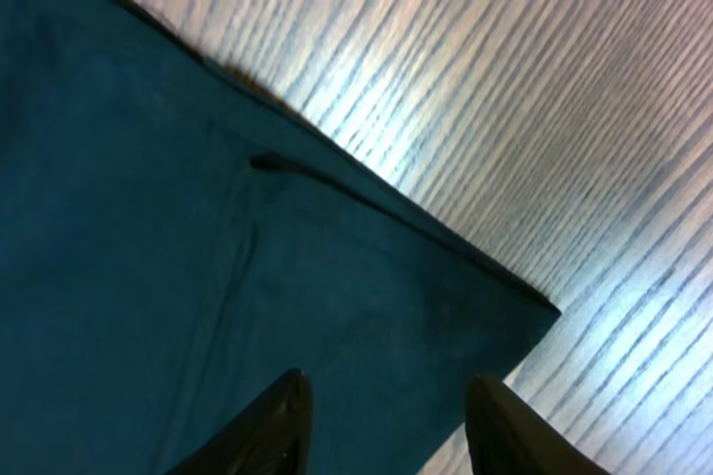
Q1. From the camera, how far is the cloth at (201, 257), in cm? Just the number.
A1. 21.6

Q2. Based on this wrist cam shot, is the cloth left of where the TCP is now?
A2. Yes.

